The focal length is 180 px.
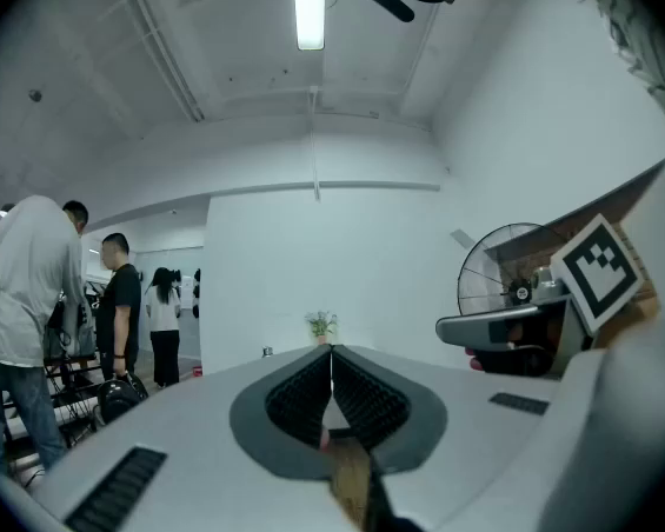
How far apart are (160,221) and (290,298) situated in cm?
385.9

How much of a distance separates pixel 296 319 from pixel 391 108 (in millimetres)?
2454

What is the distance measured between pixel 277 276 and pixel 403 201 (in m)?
1.276

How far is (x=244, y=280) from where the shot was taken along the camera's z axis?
129.5 centimetres

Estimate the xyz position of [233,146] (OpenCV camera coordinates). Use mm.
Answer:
(-1021, -1241, 1472)

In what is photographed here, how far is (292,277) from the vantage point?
4.346 feet

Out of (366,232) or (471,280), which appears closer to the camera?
(471,280)

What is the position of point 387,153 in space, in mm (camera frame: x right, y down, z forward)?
(561, -1116, 1551)

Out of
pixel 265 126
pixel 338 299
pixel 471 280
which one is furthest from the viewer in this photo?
pixel 265 126

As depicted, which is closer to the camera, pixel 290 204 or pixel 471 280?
pixel 471 280

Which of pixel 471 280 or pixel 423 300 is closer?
pixel 471 280

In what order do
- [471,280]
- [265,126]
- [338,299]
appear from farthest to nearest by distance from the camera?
[265,126]
[338,299]
[471,280]

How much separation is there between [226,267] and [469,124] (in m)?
2.547

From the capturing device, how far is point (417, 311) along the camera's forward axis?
1.332m

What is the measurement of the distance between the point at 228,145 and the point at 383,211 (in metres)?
1.723

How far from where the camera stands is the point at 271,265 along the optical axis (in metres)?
1.332

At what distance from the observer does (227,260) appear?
4.314 feet

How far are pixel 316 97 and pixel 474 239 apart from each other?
2.146 meters

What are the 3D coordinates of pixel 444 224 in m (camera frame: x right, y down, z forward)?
(1.057, -0.386, 1.504)

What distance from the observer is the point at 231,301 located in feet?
4.122

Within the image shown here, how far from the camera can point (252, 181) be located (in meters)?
1.401

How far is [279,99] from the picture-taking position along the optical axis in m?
1.515

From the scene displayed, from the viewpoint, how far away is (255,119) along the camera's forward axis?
1555 millimetres
